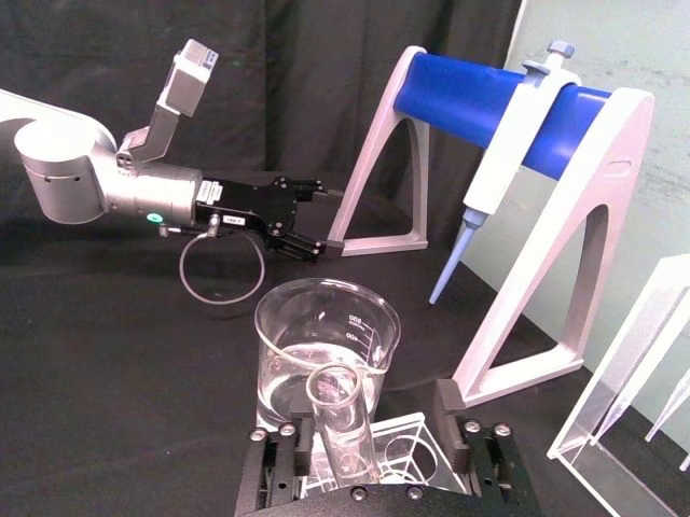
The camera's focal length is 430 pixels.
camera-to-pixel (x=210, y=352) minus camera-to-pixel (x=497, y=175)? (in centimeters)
6.3 centimeters.
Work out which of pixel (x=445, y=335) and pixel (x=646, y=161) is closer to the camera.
Pixel (x=445, y=335).
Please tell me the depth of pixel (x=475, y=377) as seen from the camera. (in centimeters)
36.9 centimeters.
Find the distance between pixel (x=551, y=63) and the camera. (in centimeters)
31.6 centimeters.
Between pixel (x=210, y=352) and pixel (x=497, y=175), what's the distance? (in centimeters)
30.2 centimeters.
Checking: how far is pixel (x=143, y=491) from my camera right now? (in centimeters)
28.4 centimeters.
